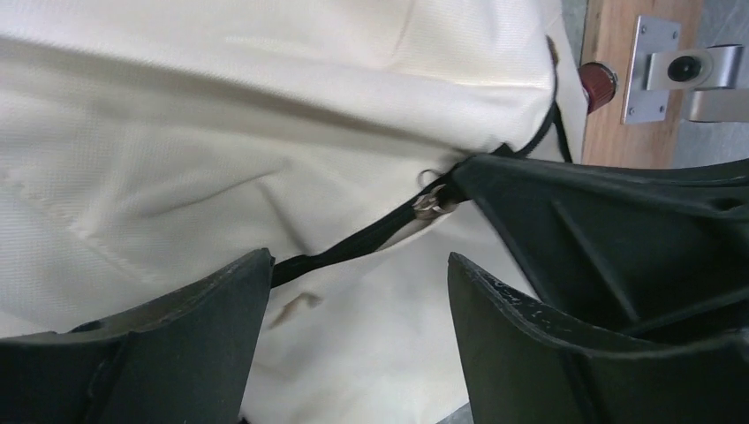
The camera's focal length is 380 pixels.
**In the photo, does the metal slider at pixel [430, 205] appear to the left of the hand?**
no

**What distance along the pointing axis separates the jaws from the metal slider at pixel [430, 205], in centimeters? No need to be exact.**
Close to 2 centimeters.

